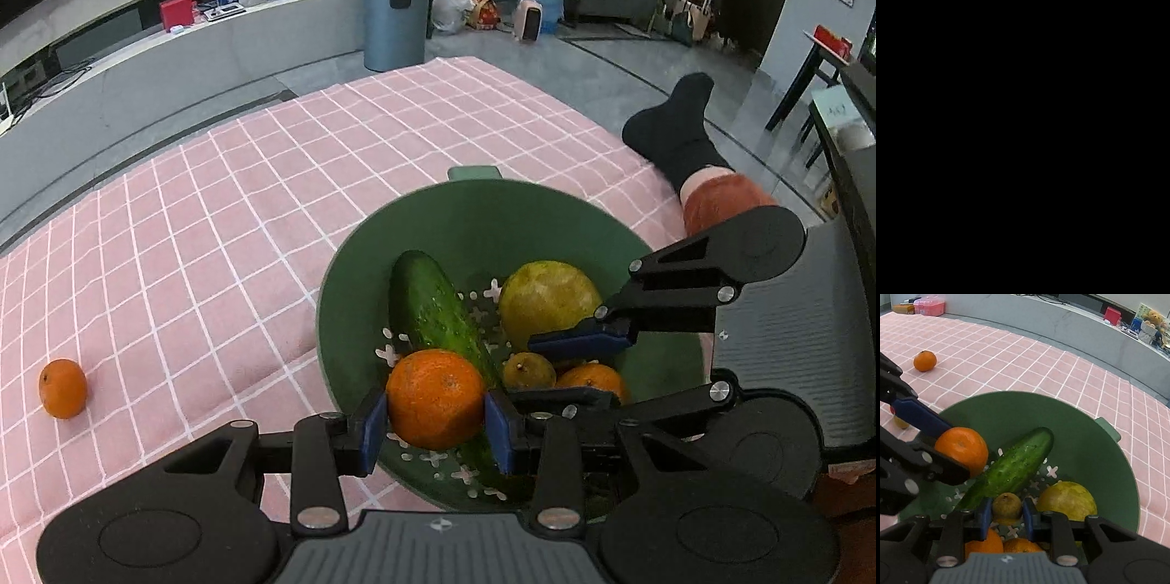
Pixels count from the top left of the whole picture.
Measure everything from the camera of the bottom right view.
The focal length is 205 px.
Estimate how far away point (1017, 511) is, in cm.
14.7
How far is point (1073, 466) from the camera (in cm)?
21.8
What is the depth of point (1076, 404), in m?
0.33
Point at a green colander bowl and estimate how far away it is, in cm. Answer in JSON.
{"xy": [1100, 444], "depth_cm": 18.7}
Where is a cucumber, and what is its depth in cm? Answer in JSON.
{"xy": [1016, 463], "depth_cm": 18.6}
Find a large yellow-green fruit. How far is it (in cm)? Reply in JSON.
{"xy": [1068, 501], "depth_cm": 15.6}
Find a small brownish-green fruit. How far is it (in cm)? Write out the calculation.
Pixel: (1007, 506)
Endpoints: (1006, 526), (1007, 492)
Span in the image = √((1007 − 1006)² + (526 − 492)²) = 34 px
Physical span ≈ 2.6 cm
Depth = focal length × physical span ÷ span in the image = 205 × 2.6 ÷ 34 = 15.7 cm
